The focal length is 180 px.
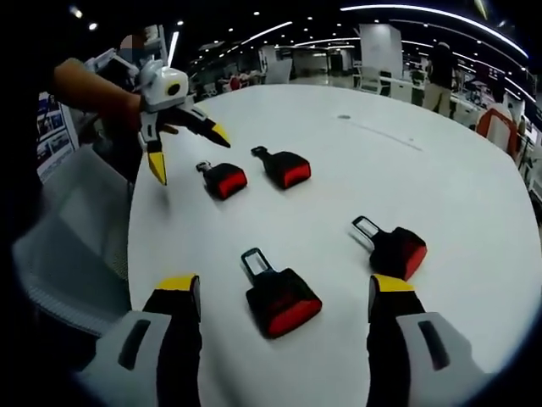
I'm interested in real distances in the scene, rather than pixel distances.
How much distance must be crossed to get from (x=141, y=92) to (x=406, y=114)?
0.876 meters

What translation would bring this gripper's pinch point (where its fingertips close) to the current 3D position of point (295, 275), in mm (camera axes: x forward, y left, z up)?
(20, -13, -4)

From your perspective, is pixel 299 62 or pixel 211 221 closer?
pixel 211 221

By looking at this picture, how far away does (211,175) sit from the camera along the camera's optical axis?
0.913 ft

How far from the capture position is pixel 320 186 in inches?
10.51

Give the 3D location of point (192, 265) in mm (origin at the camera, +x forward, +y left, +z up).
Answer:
(191, 101, -79)

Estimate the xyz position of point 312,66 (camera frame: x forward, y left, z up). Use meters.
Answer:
(4.635, -1.215, 4.405)

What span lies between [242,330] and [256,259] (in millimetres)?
80

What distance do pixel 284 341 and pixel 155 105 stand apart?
0.342 meters

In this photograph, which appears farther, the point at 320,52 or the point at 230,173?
the point at 320,52

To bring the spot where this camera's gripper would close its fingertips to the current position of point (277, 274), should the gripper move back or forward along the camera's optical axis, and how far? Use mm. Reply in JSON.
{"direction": "forward", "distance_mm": 26}

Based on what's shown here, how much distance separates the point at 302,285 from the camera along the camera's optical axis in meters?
0.137

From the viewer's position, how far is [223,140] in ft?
0.941

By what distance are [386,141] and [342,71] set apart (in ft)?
19.311

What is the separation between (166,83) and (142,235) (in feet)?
0.810

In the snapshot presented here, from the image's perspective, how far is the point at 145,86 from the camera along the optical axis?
18.1 centimetres

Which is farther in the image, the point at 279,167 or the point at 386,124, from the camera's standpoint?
the point at 386,124

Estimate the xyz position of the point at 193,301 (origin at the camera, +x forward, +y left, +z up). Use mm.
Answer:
(66, 37, -46)

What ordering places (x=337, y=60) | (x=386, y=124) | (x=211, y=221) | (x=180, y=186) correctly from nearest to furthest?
(x=211, y=221)
(x=180, y=186)
(x=386, y=124)
(x=337, y=60)

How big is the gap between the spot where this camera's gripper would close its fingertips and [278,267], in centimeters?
5.4

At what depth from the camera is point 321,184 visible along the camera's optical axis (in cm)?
27.2

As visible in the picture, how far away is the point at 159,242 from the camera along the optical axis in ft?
0.733

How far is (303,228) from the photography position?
0.213 meters

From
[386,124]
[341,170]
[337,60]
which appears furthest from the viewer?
[337,60]

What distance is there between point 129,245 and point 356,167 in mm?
421

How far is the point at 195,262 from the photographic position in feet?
0.637

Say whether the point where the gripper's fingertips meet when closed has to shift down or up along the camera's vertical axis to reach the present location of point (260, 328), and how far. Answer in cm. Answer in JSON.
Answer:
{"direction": "down", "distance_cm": 5.4}
